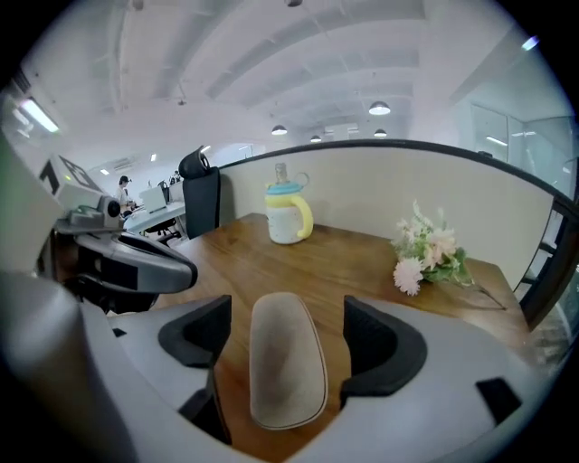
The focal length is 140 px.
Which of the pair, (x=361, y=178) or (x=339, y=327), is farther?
(x=361, y=178)

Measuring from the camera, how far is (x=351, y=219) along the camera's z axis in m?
0.411

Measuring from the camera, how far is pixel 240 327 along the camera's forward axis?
176mm

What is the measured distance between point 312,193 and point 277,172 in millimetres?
169

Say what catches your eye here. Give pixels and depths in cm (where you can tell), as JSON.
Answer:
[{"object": "flower sprig", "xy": [424, 251]}, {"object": "wooden table", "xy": [237, 263], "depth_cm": 32.6}, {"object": "white-and-yellow lidded cup", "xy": [288, 215], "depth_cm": 34.5}]

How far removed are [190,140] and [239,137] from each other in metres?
1.614

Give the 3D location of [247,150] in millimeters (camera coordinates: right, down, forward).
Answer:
(-1504, -2863, 4491)

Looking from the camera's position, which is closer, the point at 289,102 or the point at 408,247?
the point at 408,247

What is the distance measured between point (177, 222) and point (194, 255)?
2.402 meters

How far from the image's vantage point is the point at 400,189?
301 mm

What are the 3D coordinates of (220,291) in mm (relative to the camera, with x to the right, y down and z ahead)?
(-138, 128, 244)

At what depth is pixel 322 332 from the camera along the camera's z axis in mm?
161

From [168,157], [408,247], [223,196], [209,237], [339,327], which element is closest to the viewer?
[339,327]

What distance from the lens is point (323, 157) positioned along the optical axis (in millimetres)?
404

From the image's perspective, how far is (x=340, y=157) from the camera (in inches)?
14.71

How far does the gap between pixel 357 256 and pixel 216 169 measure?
745mm

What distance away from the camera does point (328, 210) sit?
0.450m

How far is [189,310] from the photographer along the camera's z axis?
0.050 meters
